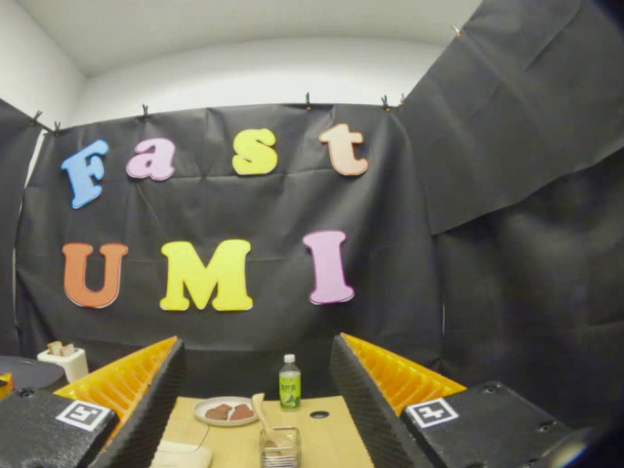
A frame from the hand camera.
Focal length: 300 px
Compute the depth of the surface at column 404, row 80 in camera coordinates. 178.9 cm
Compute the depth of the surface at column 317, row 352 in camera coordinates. 98.6 cm
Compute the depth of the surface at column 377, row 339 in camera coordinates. 102.8 cm
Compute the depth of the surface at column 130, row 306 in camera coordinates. 90.7 cm
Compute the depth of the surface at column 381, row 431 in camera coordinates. 8.1 cm
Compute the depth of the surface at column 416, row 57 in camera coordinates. 191.0 cm
